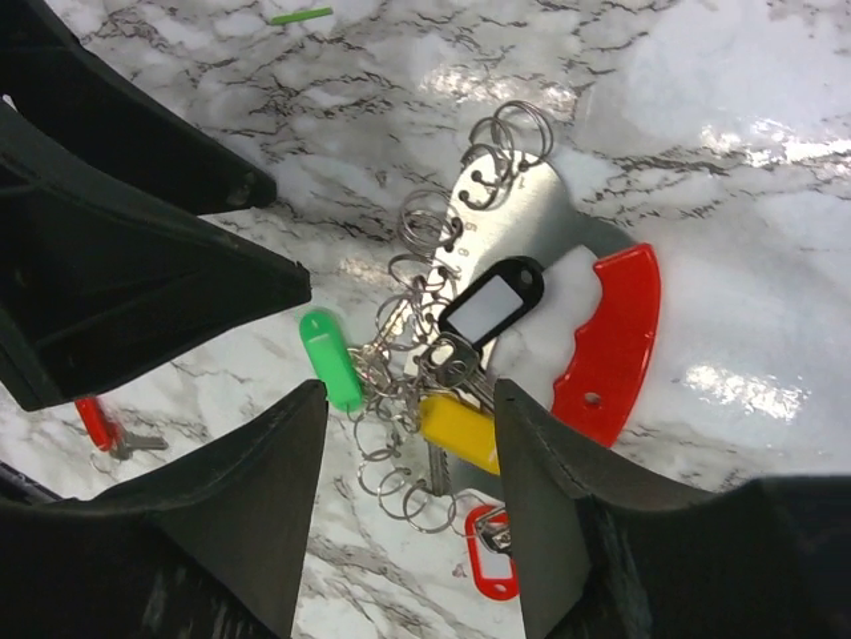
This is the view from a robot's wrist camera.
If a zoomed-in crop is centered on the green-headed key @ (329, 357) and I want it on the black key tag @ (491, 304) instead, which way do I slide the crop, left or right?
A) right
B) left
A
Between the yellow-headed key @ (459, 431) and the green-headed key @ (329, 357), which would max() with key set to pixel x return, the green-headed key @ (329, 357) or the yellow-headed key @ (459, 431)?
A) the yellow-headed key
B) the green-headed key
A
